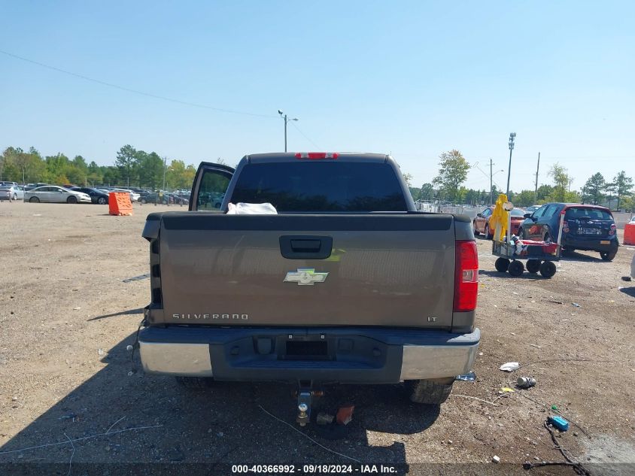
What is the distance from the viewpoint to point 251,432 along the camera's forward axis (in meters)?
3.29

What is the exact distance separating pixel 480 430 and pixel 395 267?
1.67 m

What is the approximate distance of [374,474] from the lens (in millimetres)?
2846

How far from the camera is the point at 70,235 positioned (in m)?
15.0

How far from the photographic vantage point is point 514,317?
6.59m

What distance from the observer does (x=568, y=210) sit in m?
13.5

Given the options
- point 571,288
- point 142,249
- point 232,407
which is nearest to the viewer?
point 232,407

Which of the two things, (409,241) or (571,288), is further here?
(571,288)

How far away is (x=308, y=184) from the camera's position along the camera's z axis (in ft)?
14.2

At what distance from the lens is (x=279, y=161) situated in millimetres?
4352

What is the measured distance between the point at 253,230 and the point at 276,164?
1.74 m

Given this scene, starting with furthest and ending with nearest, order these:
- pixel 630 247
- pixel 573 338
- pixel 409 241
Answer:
pixel 630 247, pixel 573 338, pixel 409 241

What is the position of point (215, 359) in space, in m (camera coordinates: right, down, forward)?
(-0.64, 0.76, 2.75)

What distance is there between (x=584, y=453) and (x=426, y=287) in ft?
5.84

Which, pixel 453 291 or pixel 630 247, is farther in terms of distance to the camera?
pixel 630 247

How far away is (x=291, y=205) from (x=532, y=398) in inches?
112

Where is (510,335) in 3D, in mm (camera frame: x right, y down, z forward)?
(2521, 1267, 5760)

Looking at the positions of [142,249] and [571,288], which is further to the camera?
[142,249]

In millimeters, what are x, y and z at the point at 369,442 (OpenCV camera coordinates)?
(372, 1477, 3183)

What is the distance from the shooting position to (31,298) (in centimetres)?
687

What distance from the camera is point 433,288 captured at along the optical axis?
2753mm

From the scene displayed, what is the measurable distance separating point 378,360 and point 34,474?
2267 mm

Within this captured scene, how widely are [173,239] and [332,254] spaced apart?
101cm
